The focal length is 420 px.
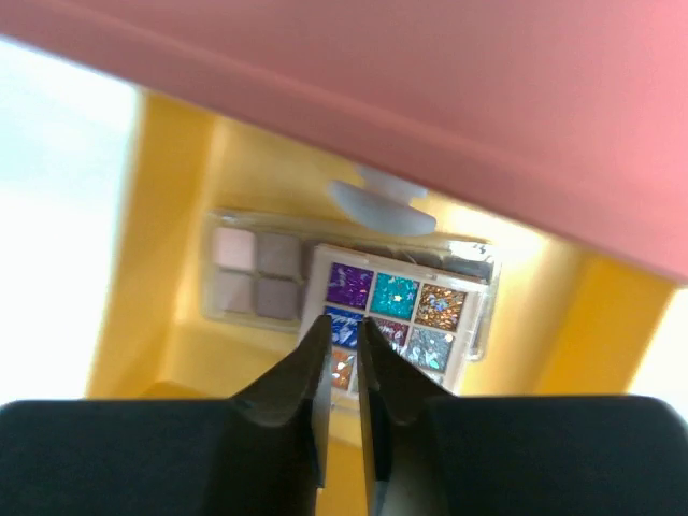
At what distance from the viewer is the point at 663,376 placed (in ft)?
0.614

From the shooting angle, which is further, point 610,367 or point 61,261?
point 61,261

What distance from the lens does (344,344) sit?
7.26 inches

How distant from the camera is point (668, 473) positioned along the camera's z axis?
0.030 meters

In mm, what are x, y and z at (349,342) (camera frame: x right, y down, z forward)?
(-1, 34, 184)

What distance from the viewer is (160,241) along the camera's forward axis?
0.579 ft

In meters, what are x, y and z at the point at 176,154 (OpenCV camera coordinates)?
(-0.070, -0.044, 0.168)

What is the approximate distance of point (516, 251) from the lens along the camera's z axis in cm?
18.6

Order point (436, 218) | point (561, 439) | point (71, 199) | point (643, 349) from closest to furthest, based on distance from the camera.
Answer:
point (561, 439), point (643, 349), point (436, 218), point (71, 199)

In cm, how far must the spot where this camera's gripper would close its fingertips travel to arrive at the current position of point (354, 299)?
3.2

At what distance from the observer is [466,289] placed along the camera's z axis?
0.566 ft

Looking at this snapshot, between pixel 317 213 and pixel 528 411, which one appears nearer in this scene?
pixel 528 411

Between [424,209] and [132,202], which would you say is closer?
[132,202]

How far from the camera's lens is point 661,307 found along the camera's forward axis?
13.9 centimetres

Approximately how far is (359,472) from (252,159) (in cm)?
15.5

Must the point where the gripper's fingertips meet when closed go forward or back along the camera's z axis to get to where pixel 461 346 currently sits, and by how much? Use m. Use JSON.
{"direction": "forward", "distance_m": 0.029}

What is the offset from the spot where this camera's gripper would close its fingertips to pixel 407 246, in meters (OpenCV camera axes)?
(0.027, -0.029, 0.034)

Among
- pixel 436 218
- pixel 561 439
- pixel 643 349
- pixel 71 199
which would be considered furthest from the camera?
pixel 71 199

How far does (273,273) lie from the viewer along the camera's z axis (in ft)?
0.644

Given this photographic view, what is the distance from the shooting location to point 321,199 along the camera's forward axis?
19.3cm

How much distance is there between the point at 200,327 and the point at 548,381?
16.7cm

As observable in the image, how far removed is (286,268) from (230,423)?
160 millimetres

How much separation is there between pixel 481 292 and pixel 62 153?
8.27 inches

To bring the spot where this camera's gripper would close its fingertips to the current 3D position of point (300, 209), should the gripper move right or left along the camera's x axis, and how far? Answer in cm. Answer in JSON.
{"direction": "left", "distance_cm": 2.1}

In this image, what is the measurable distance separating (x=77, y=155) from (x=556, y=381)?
0.249m

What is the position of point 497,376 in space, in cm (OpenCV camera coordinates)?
(6.8, 5.3, 19.6)
